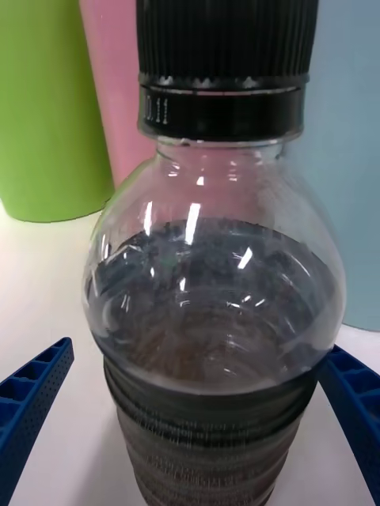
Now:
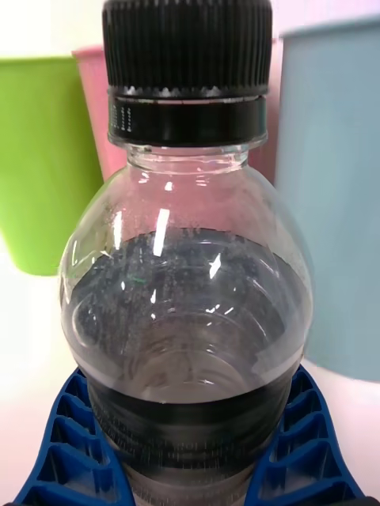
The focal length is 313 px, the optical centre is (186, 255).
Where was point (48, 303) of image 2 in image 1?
[43, 251]
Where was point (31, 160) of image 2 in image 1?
[24, 94]
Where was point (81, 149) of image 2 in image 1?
[79, 86]
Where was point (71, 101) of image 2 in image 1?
[68, 28]
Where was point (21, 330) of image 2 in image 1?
[14, 276]
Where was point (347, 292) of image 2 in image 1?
[361, 237]
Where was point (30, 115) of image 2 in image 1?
[22, 40]
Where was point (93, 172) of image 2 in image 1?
[92, 115]
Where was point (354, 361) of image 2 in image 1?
[360, 314]
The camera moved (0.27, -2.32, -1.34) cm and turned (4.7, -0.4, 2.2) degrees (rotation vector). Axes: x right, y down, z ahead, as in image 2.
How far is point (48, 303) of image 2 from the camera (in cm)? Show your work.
Match in image 1: (43, 251)
Lens distortion: small
Corrected for the turn = (43, 251) rotated by (-4.7, 0.4, -2.2) degrees = (46, 282)
Shift in y = 282 - 303 = -21 px
Pixels from centre = 282 - 255 = 27 px
Depth = (focal length * move down - pixels from centre * move ahead) / shift = (313 * (-2.32) - 27 * (-1.34)) / (-21) = (-726.16 - (-36.18)) / (-21) = -689.98 / (-21) = 32.9 cm
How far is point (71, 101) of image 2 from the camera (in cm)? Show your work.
Match in image 1: (68, 28)
Lens distortion: too large to triangulate
Depth ≈ 29.7 cm
